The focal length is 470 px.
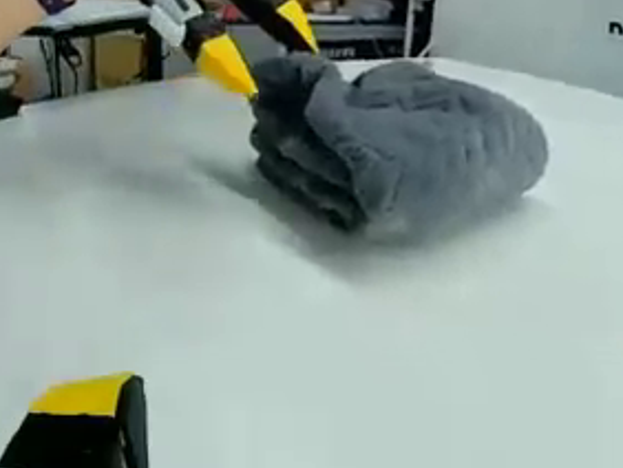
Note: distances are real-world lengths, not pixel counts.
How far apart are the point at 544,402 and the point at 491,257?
15.6 cm

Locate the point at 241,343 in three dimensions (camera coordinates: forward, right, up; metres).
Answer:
(0.243, -0.038, -0.058)

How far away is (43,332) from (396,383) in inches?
7.95

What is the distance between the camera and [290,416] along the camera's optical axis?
0.193m

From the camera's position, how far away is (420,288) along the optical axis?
0.290 meters

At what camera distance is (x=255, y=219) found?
0.406m

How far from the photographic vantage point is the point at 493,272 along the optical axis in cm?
30.2

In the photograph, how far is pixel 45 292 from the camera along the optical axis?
0.925 feet

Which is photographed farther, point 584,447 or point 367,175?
point 367,175

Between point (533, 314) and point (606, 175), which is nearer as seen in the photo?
point (533, 314)

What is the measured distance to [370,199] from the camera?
0.287 m

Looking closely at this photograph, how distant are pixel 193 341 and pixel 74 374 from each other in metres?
0.070

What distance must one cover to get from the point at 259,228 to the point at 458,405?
0.776 feet

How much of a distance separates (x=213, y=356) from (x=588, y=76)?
2570 millimetres

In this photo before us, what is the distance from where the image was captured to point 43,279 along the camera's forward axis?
0.298 metres

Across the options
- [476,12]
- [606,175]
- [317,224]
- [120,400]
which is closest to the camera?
[120,400]

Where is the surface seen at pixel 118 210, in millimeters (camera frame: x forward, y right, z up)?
(427, -189, 17)

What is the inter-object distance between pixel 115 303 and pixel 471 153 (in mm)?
261

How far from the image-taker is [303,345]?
241mm

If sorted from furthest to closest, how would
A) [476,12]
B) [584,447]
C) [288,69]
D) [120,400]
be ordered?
[476,12]
[288,69]
[584,447]
[120,400]

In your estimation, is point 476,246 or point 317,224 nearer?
point 476,246

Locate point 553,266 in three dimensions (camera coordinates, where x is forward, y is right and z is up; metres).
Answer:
(0.301, 0.171, -0.027)

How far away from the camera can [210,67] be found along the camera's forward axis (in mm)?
326
